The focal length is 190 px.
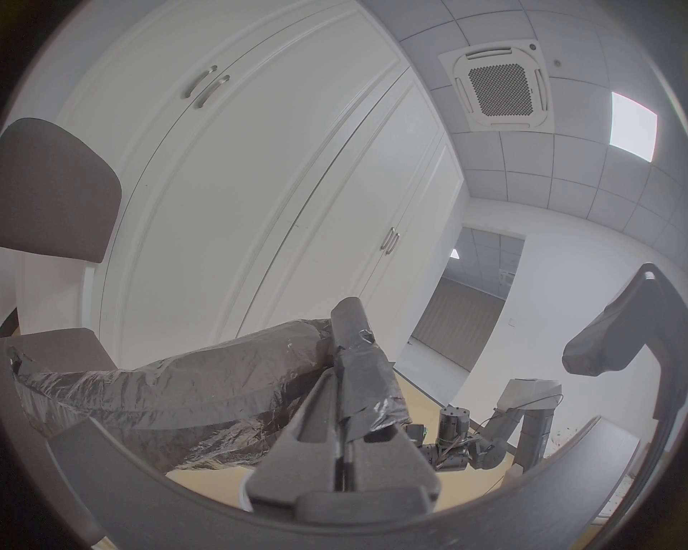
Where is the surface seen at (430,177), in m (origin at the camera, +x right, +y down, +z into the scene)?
(0.432, -0.490, 0.805)

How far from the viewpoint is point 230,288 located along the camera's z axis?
0.457 metres

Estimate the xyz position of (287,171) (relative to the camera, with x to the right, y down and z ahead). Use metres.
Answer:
(-0.148, -0.279, 0.448)

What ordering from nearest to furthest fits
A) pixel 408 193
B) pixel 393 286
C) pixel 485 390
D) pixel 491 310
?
pixel 408 193 → pixel 393 286 → pixel 485 390 → pixel 491 310

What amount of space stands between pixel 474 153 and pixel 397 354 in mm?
2809

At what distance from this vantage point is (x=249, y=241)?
1.483ft

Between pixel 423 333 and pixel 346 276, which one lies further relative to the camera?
pixel 423 333

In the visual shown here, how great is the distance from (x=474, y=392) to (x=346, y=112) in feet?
8.743

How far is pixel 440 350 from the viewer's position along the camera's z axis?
515.0cm

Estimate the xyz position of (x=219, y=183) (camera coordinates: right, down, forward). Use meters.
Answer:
(-0.293, -0.218, 0.360)

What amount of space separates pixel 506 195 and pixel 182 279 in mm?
3264

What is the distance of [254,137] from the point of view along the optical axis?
366 mm

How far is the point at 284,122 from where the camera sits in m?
0.390

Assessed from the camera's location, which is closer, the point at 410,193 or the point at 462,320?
the point at 410,193

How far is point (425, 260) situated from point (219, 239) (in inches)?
38.57

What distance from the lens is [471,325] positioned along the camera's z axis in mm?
5130

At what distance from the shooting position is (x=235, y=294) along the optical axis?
46.9 centimetres

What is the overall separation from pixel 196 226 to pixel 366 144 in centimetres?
57.4

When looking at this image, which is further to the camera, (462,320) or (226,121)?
(462,320)

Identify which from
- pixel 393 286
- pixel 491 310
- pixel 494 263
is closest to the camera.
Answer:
pixel 393 286

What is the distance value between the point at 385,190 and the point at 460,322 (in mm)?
6274

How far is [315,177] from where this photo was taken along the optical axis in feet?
1.635

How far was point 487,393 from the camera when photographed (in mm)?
1519
